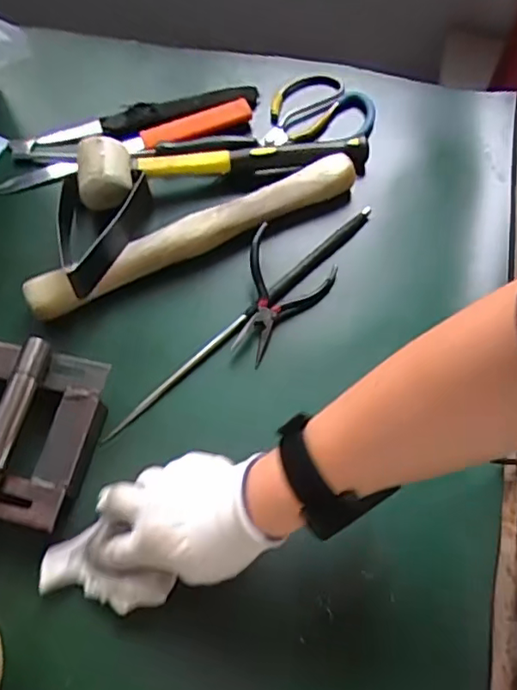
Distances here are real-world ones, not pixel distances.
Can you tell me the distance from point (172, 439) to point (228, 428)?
0.156 feet

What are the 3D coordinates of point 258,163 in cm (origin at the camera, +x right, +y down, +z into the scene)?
(-0.1, -18.5, 60.1)

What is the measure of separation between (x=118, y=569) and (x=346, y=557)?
0.547ft

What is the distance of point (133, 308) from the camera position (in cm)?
53.0

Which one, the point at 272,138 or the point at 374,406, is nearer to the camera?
the point at 374,406

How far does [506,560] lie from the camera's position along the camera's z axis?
0.441 metres

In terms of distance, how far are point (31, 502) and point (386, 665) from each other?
0.284 metres

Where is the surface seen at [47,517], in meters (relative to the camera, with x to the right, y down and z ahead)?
(-0.154, 0.126, 0.427)

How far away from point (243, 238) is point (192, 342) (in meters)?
0.113

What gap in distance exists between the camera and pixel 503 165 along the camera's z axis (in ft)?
2.021

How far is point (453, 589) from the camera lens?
1.398 ft

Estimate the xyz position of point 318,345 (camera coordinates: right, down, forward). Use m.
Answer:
(0.054, 0.000, 0.530)

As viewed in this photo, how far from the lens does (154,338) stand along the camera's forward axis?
0.528 metres

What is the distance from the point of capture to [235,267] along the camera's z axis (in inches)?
22.51

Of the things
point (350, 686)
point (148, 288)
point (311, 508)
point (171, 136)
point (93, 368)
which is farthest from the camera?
point (171, 136)

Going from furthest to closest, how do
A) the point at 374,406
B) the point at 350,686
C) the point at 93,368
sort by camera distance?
the point at 93,368
the point at 350,686
the point at 374,406

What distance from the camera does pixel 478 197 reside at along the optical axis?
0.601 meters

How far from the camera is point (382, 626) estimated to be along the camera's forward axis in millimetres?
424

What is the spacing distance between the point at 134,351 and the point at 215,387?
3.16 inches

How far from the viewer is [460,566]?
0.429 metres

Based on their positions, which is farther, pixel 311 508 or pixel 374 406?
pixel 311 508

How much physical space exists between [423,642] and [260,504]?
175mm

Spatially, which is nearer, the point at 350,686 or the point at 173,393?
the point at 350,686
